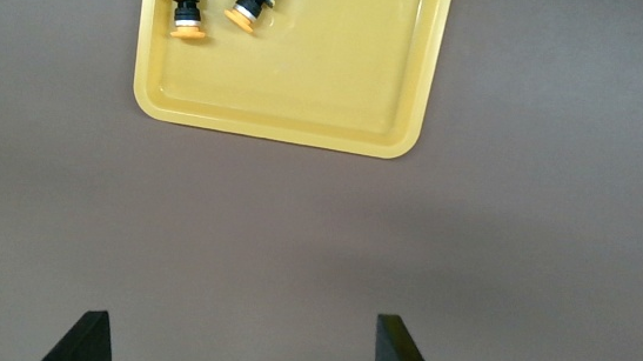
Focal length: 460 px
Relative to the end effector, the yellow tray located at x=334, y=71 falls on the right.
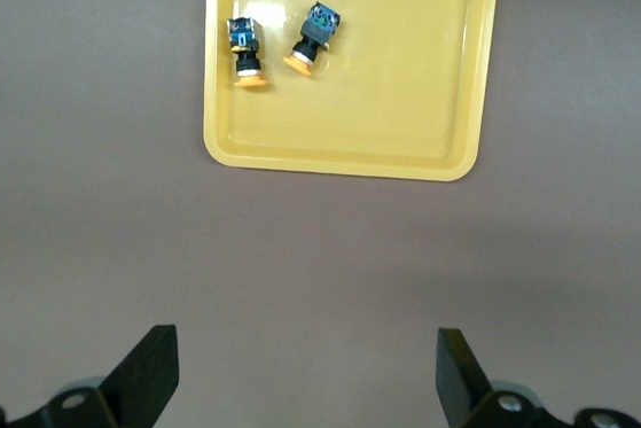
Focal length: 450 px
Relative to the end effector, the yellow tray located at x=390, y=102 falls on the right.
